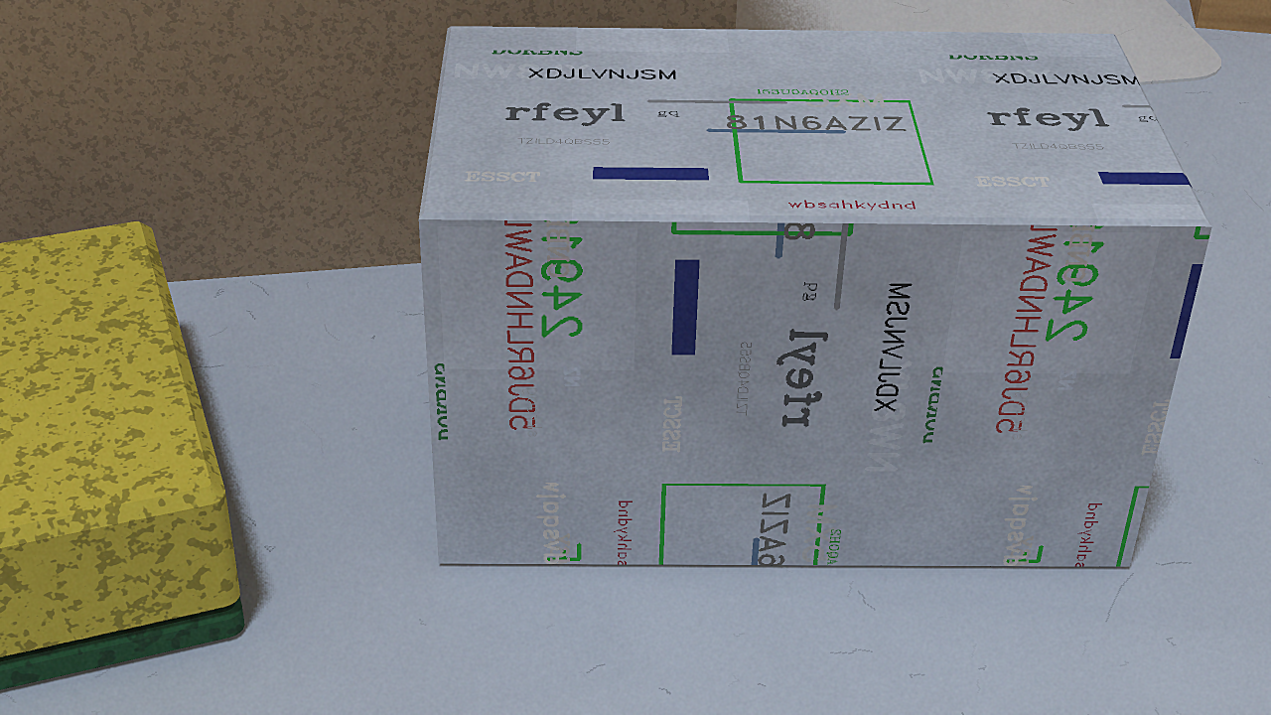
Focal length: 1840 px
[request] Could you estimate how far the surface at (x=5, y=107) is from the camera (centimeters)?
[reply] approx. 35.9 centimeters
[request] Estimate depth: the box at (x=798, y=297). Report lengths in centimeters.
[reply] approx. 28.7 centimeters
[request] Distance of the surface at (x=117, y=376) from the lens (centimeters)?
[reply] approx. 30.9 centimeters
